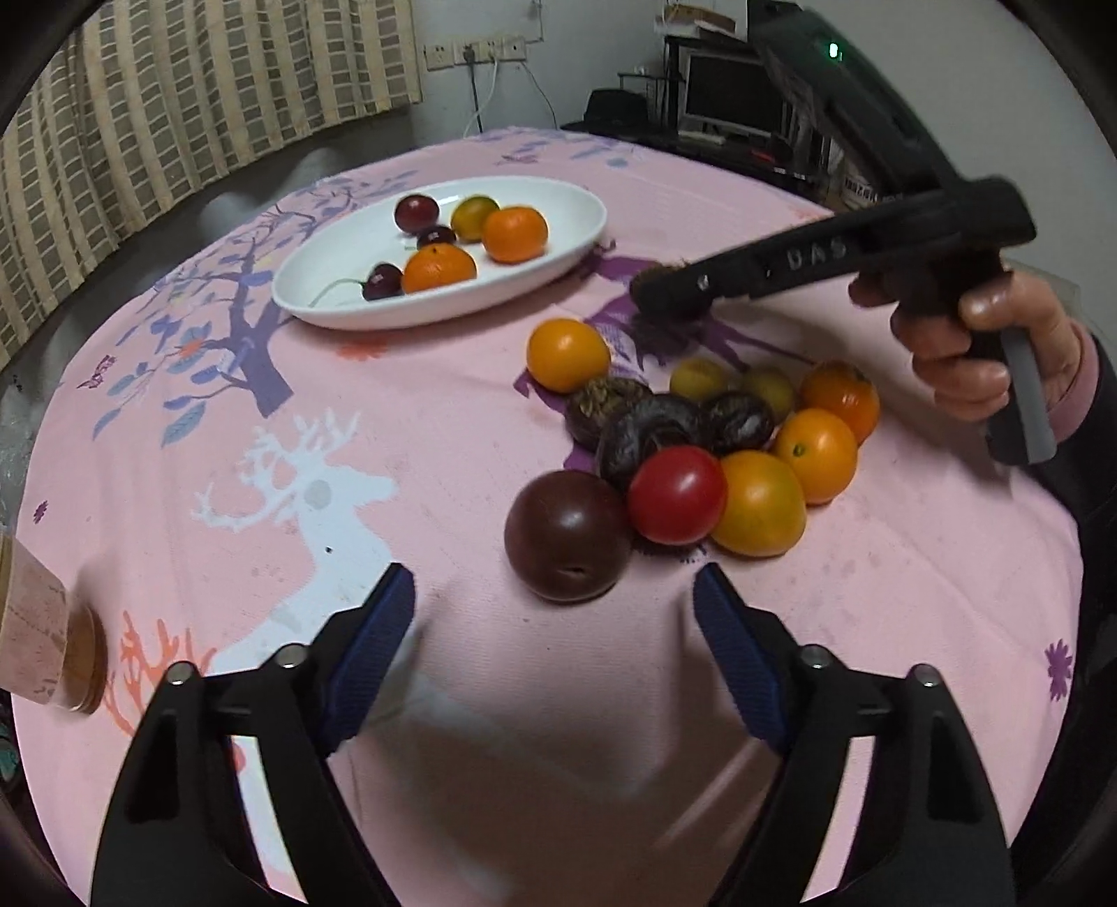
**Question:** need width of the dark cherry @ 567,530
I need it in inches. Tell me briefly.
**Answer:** That'd be about 1.5 inches.

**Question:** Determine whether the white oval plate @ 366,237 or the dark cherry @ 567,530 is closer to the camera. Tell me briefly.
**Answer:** The nearer one is the dark cherry.

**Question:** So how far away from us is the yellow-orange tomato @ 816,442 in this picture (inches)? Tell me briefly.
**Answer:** That's 5.4 inches.

